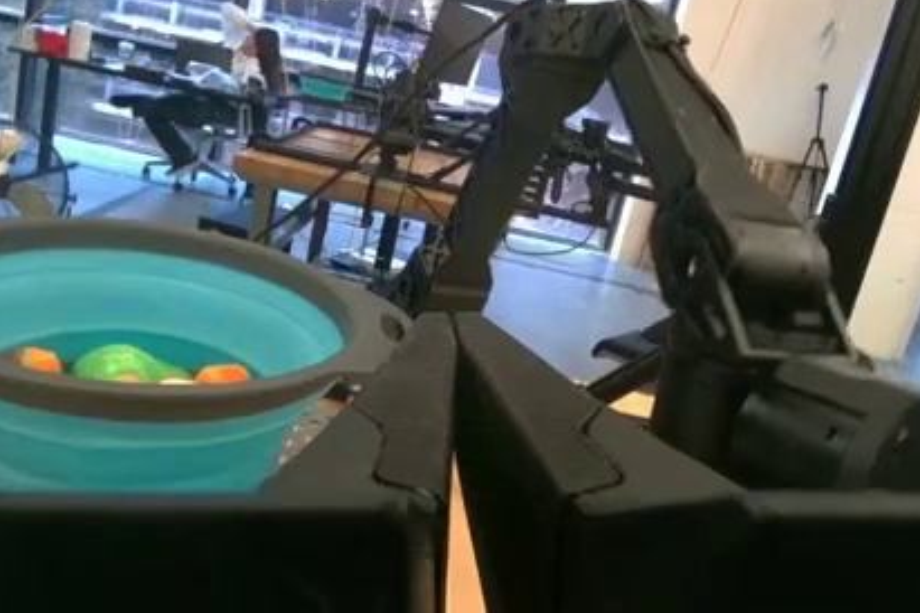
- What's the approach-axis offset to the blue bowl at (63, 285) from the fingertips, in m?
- ~0.246 metres
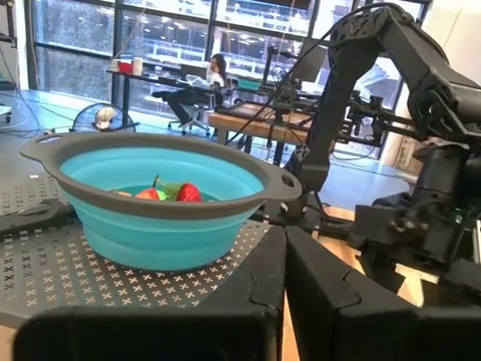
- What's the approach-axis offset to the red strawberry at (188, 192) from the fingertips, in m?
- ~0.196 metres
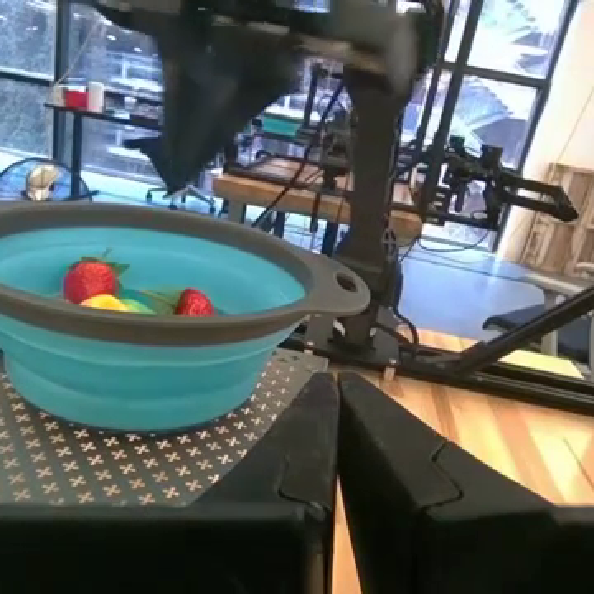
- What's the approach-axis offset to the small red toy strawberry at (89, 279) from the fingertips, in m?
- ~0.202 metres
